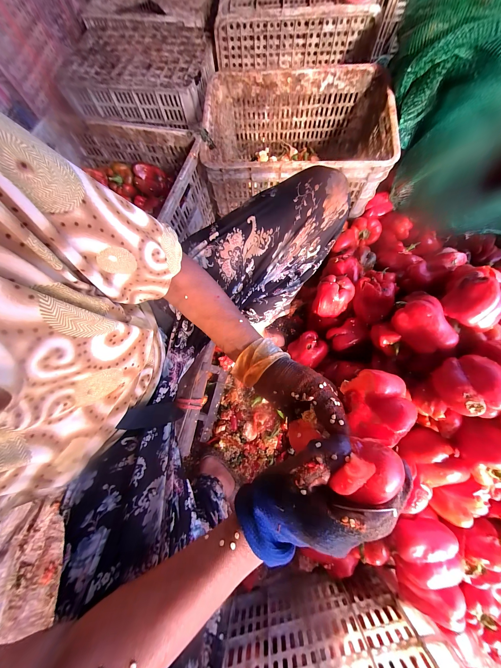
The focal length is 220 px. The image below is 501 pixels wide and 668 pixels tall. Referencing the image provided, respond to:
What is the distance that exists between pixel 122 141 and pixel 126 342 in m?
0.774

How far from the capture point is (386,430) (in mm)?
196

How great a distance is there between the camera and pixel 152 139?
25.72 inches

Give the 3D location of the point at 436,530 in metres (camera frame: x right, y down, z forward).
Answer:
(0.332, 0.351, 0.400)

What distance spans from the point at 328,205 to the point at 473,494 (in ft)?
1.813

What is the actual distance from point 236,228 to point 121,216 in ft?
0.523

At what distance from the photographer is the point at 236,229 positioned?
0.332 m

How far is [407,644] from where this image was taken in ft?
1.153

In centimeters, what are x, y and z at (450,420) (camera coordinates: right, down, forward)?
(35.4, 15.3, 39.6)

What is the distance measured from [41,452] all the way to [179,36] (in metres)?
1.253

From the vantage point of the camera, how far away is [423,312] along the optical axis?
16.95 inches

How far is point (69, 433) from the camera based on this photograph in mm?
237

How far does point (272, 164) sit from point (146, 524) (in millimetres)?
775

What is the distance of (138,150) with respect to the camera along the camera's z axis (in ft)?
2.313

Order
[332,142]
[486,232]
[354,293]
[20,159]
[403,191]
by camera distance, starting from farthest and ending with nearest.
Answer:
[332,142] → [403,191] → [486,232] → [354,293] → [20,159]

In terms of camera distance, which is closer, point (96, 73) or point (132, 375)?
point (132, 375)

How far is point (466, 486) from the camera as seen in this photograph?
0.408 meters

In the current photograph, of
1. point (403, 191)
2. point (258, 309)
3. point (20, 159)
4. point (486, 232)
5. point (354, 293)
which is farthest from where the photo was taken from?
point (403, 191)

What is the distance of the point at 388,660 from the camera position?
13.36 inches

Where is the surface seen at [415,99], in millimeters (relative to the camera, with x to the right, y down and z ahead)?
(427, -609, 581)

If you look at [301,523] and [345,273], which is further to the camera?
[345,273]

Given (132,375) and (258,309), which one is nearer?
(132,375)

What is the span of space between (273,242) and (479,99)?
2.150ft
